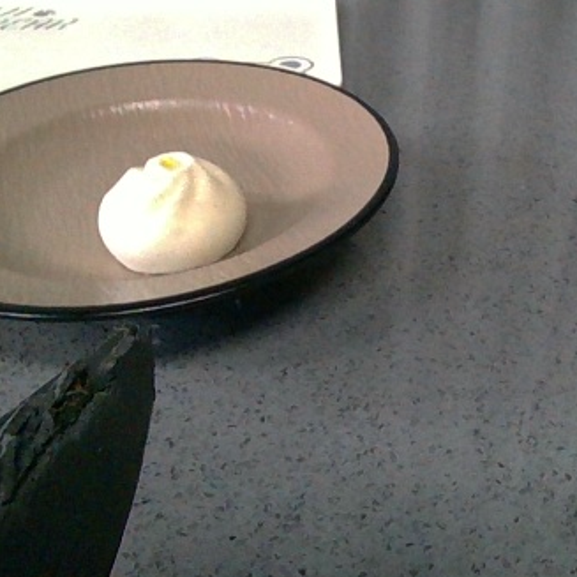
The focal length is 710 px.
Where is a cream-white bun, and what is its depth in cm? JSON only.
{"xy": [170, 212], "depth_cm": 25.9}
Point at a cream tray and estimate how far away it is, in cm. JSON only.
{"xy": [119, 20], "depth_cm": 61.6}
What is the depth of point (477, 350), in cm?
27.4
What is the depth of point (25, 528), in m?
0.07
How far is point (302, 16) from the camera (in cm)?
62.1
